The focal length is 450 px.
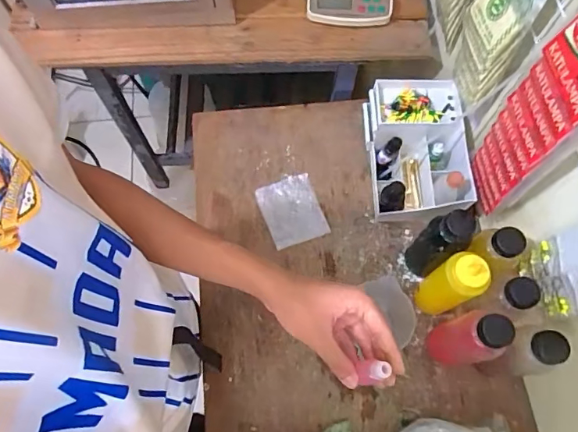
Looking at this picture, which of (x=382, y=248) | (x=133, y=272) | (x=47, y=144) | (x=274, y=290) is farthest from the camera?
(x=382, y=248)

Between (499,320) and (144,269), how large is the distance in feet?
1.368

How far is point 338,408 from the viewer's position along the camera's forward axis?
69.4 centimetres

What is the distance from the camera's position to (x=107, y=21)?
2.692 ft

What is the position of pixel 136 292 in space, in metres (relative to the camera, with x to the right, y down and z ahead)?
(-0.137, 0.068, 0.407)

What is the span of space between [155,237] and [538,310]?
49.0 cm

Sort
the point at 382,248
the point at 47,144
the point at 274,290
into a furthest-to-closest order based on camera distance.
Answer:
the point at 382,248
the point at 274,290
the point at 47,144

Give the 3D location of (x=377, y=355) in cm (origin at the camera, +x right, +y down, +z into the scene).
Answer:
(8.8, 14.0, 45.2)

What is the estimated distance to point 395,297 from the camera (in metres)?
0.656

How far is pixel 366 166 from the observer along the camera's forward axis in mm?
828

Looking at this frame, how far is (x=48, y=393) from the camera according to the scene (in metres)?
0.295

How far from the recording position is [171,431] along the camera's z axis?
19.57 inches

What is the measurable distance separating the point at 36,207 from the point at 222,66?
25.23 inches

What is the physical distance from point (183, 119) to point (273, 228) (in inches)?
24.40

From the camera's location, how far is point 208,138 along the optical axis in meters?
0.852

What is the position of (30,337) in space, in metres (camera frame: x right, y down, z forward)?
(-0.148, 0.069, 0.260)

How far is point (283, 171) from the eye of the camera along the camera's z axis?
826mm

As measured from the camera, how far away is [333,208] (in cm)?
81.0

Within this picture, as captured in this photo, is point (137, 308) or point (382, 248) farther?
point (382, 248)

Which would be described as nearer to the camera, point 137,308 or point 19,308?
point 19,308

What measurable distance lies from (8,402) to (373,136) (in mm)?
667

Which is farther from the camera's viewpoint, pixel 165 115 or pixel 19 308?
pixel 165 115

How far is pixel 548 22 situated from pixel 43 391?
63.9 centimetres
